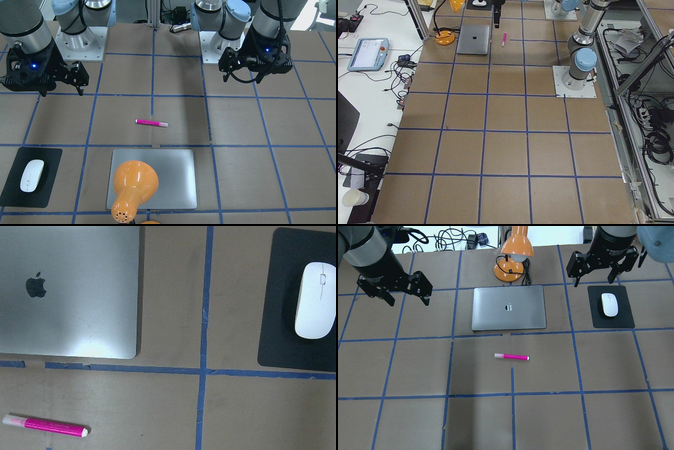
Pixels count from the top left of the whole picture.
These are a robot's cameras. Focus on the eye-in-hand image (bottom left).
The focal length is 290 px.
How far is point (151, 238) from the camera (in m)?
0.430
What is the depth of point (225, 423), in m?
0.476
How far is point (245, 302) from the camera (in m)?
0.445
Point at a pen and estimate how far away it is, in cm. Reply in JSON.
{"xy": [45, 425], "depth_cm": 46.7}
